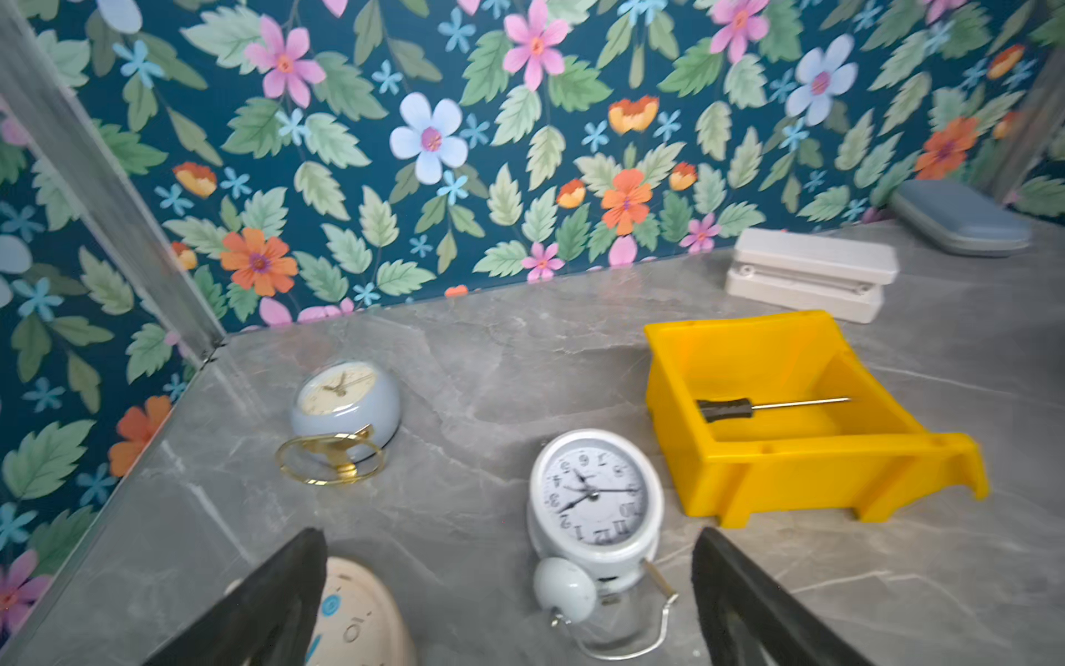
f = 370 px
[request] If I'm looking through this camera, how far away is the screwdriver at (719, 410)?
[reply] ~31.1 cm.
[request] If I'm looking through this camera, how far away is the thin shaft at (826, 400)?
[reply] ~30.5 cm.
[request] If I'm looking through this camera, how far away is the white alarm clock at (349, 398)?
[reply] ~31.1 cm.
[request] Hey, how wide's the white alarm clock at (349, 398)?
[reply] ~8.9 cm.
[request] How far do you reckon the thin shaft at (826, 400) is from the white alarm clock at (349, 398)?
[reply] ~39.5 cm.
